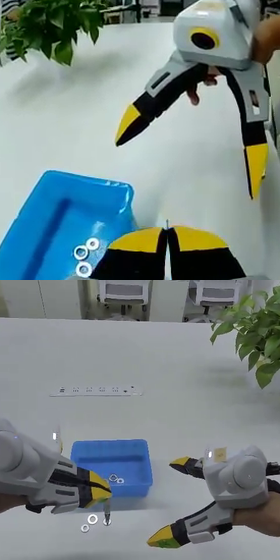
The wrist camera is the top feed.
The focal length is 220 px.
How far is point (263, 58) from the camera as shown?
203 millimetres

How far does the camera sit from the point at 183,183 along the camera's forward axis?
0.295 m

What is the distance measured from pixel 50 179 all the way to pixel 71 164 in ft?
0.289

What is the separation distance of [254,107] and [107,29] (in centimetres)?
161.4

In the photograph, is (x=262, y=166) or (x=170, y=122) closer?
(x=262, y=166)

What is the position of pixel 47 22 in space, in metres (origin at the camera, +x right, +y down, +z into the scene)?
(-0.267, -0.316, 0.494)

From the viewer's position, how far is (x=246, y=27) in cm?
16.2

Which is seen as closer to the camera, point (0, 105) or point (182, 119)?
point (182, 119)

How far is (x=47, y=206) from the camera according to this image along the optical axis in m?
0.254

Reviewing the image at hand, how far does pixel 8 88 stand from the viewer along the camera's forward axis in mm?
686

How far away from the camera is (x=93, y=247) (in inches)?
8.81

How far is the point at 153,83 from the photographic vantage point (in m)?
0.241

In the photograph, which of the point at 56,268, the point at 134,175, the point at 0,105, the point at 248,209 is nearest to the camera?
the point at 56,268

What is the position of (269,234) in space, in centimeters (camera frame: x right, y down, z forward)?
(15.3, 11.9, 21.0)

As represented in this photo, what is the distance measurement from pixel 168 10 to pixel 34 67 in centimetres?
577.5

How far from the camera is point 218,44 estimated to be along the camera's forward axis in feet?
0.550

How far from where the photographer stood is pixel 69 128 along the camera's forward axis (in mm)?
431

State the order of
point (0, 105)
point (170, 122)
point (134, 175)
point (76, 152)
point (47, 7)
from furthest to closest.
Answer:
point (0, 105), point (47, 7), point (170, 122), point (76, 152), point (134, 175)

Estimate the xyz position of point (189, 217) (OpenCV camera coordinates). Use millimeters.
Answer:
(60, 97, 251)

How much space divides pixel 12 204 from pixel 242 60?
0.358m

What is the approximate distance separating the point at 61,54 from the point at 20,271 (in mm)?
544

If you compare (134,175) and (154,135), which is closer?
(134,175)

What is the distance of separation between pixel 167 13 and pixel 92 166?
20.669 ft
